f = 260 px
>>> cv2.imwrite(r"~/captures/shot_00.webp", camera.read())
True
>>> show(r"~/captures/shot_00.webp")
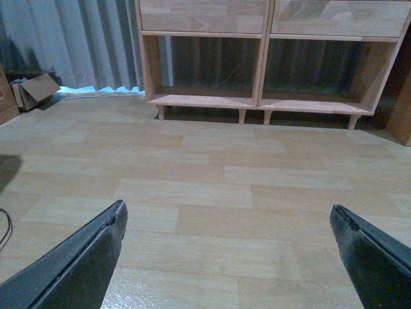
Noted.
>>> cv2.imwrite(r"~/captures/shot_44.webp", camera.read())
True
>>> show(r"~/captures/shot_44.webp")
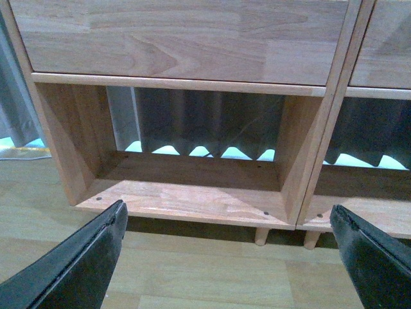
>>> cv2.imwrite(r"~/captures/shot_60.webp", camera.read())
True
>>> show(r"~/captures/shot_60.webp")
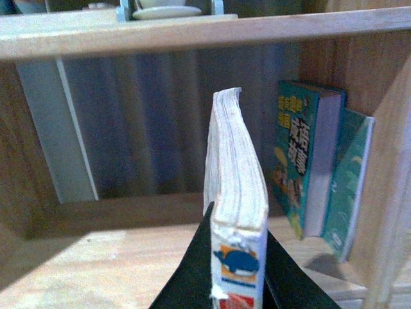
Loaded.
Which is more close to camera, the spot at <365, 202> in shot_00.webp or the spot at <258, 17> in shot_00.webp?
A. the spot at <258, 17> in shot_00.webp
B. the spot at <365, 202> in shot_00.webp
B

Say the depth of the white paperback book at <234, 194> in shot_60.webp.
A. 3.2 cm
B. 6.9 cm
B

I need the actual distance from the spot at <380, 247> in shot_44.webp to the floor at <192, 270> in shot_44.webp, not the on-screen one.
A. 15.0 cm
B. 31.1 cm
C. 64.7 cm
C

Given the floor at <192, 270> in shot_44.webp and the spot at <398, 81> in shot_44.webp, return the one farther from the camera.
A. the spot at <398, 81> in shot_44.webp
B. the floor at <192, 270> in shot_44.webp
B

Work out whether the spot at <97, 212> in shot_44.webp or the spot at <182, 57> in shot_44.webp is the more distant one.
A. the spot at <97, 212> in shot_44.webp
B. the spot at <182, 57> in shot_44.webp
A

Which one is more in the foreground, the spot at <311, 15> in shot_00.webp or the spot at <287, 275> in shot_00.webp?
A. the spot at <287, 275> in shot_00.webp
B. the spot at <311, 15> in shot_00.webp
A

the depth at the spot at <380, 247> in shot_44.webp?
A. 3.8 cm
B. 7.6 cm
B

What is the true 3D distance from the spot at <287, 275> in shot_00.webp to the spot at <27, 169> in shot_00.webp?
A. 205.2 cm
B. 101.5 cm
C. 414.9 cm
B

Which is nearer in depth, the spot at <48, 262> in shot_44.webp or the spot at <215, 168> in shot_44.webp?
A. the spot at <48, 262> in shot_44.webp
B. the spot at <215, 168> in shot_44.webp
A

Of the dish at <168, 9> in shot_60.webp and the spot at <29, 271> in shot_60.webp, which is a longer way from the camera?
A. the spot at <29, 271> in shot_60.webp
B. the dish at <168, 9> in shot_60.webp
A

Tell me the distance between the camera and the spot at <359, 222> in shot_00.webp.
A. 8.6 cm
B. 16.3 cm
A

